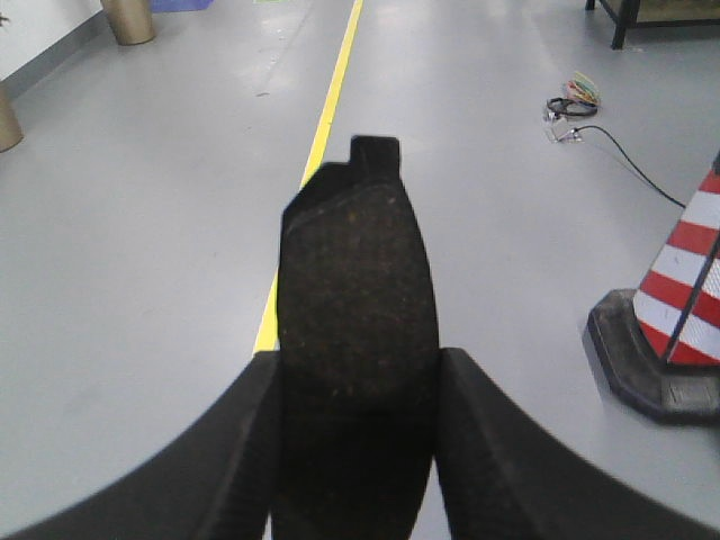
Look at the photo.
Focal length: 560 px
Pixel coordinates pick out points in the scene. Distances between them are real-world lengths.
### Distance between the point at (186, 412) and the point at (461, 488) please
1.33 m.

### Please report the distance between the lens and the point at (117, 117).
2.61 m.

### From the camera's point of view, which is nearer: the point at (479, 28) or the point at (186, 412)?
The point at (186, 412).

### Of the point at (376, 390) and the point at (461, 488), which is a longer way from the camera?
The point at (376, 390).

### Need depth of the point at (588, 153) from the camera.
2.07 m.

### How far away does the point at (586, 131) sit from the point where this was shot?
2.20 m.

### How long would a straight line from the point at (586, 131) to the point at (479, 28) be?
1.25 m.

